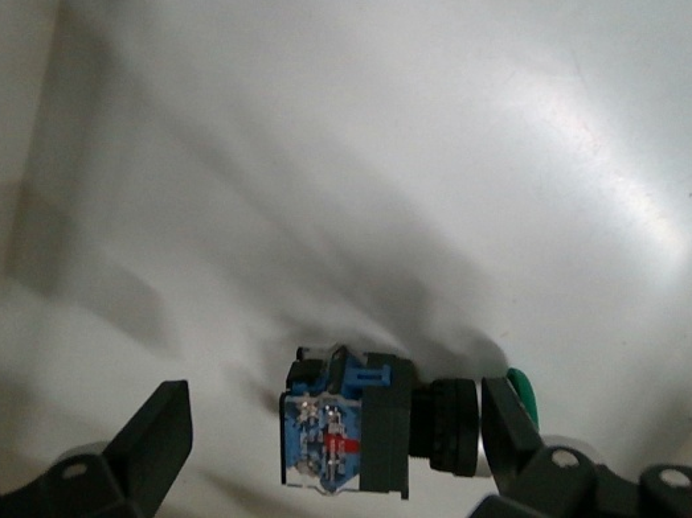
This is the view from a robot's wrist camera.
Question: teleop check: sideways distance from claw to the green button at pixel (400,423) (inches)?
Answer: right 0.8 inches

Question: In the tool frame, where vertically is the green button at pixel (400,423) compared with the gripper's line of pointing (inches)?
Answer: down 0.2 inches

